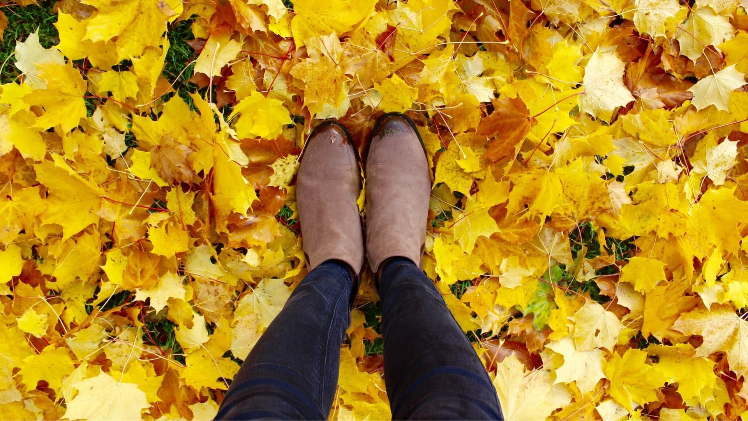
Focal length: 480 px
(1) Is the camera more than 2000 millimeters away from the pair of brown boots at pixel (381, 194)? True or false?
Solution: False
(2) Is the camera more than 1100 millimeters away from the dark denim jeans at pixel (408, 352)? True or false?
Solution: False
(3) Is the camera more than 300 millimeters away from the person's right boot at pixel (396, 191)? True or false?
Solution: True
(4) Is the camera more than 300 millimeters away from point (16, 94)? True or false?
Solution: True
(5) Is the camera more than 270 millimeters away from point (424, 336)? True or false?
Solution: True
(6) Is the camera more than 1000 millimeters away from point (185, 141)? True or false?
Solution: False
